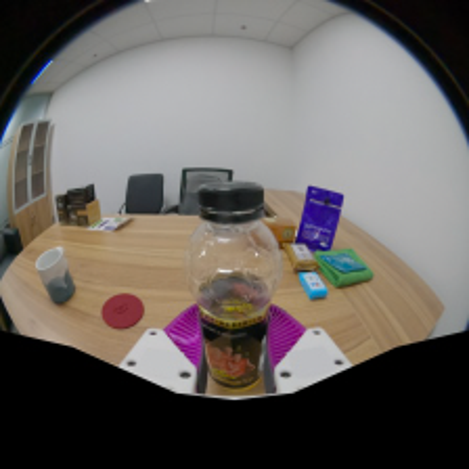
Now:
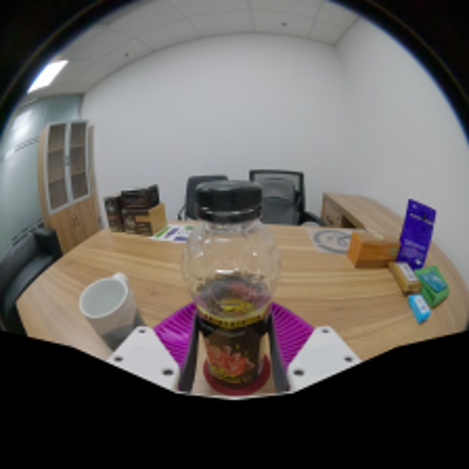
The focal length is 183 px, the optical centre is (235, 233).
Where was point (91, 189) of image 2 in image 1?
[46, 188]
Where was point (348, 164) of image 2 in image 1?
[282, 161]
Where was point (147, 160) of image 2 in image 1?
[95, 159]
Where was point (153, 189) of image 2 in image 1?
[90, 187]
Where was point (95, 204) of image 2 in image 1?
[49, 203]
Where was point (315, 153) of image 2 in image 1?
[248, 152]
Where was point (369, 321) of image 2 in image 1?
hidden
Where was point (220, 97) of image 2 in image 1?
[165, 99]
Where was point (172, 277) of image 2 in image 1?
[97, 254]
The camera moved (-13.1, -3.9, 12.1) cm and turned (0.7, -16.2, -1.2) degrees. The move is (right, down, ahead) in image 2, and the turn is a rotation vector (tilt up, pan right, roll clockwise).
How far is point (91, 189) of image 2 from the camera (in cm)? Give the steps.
In image 1: (46, 188)
Lens distortion: too large to triangulate
Estimated depth ≈ 190.8 cm
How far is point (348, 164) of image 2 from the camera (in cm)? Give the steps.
In image 1: (282, 161)
Lens distortion: too large to triangulate
Estimated depth ≈ 147.2 cm
